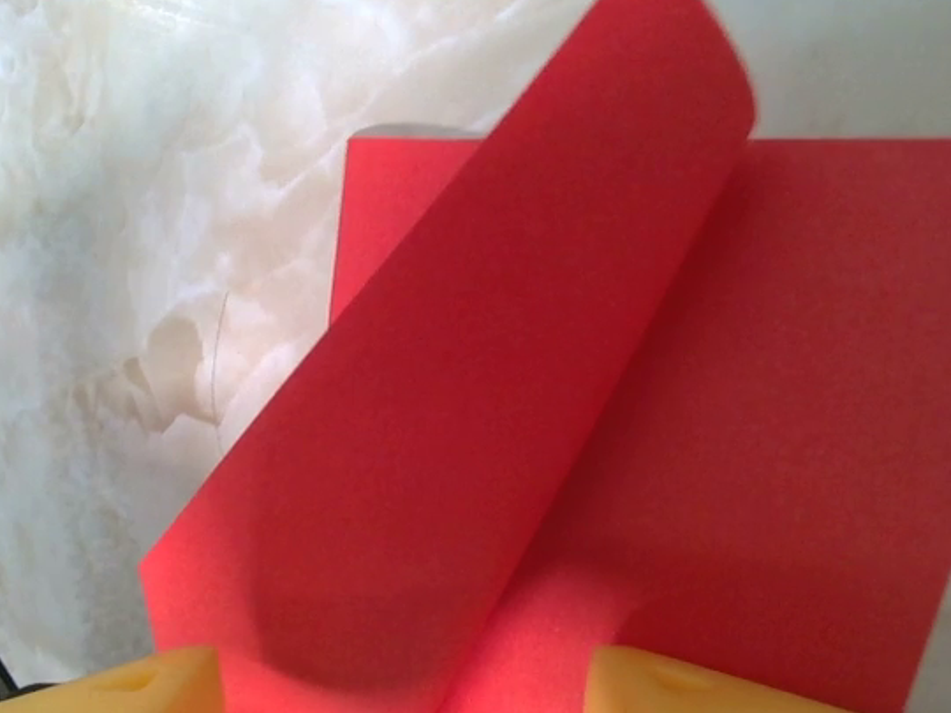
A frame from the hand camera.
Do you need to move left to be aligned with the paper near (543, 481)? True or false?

false

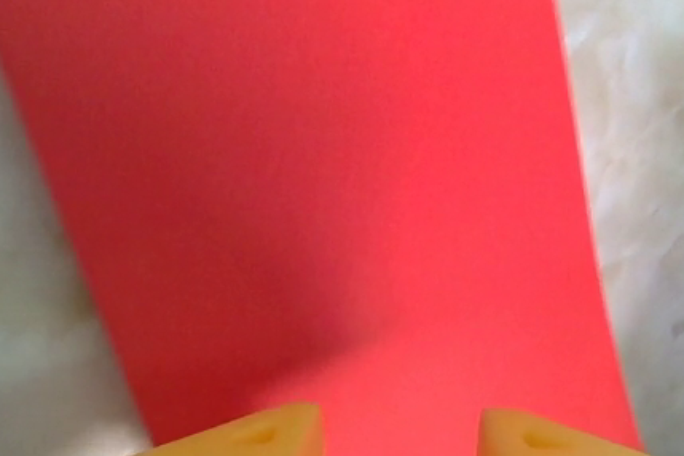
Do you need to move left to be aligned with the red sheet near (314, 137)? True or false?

true

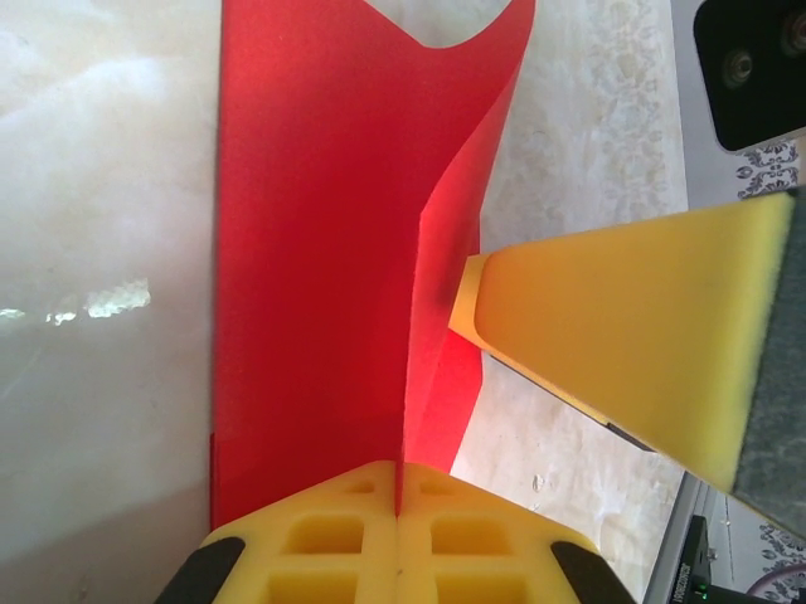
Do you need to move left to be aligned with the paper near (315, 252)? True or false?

true

